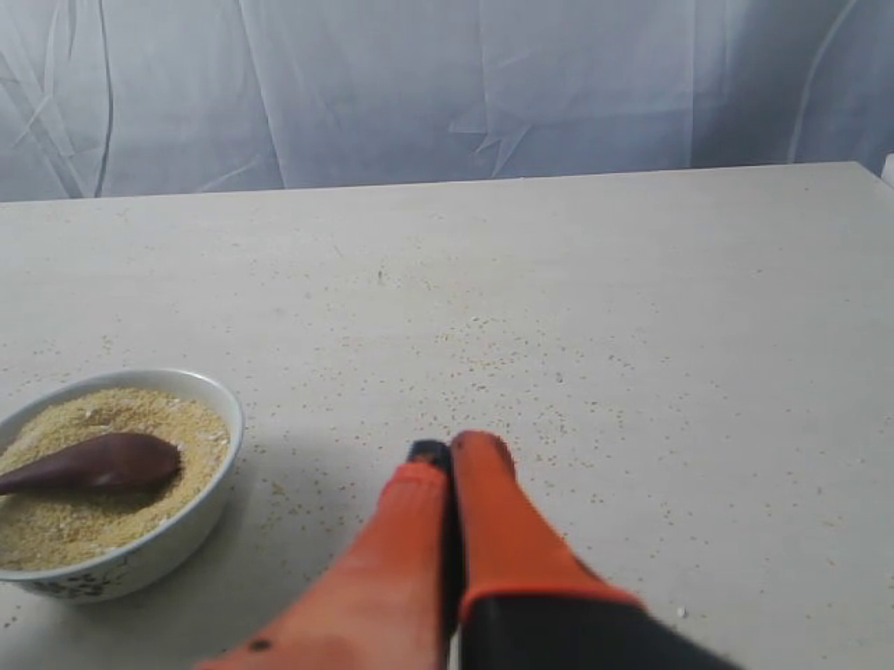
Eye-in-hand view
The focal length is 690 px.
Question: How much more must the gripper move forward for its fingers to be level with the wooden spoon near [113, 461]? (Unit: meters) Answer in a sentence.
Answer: Counting only the direction the gripper points, the wooden spoon near [113, 461] is ahead of the jaw tips by 0.170 meters.

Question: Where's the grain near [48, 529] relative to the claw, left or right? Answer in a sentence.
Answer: The side of the gripper that the grain near [48, 529] is on is the left.

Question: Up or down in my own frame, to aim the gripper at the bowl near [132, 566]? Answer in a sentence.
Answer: To aim directly at the bowl near [132, 566], the end effector must shift, in its own frame, down.

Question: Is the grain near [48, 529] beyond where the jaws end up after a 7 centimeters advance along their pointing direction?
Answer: Yes.

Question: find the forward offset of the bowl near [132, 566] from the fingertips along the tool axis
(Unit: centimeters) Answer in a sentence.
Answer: In the pointing direction, the distance still to close between the jaws and the bowl near [132, 566] is 12.4 centimeters.

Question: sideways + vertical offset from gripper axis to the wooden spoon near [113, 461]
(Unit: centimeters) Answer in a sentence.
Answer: In the gripper's frame, pointing the fingers straight at the wooden spoon near [113, 461] calls for a shift of 14.9 centimeters to the left and 10.1 centimeters down.

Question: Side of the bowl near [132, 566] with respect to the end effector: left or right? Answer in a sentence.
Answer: Compared with the jaws, the bowl near [132, 566] is off to the left.

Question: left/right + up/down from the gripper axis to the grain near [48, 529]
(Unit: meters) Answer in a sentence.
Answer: To line the gripper up with the grain near [48, 529] in its own frame, it should move 0.171 meters to the left and 0.121 meters down.

